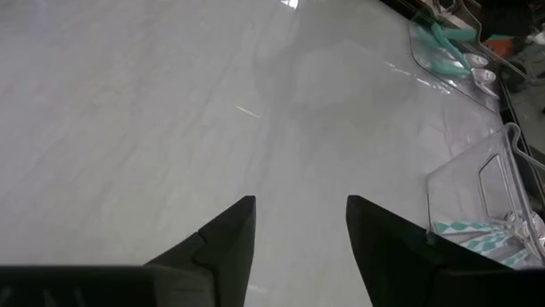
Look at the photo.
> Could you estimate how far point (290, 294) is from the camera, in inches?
Around 9.1 inches.
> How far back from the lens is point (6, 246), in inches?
6.7 inches or so.
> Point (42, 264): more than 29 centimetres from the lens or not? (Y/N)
N
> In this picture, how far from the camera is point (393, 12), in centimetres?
Estimated at 57.0 centimetres.
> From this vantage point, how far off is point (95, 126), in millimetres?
225 millimetres, roughly.
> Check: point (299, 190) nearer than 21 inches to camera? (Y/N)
Y
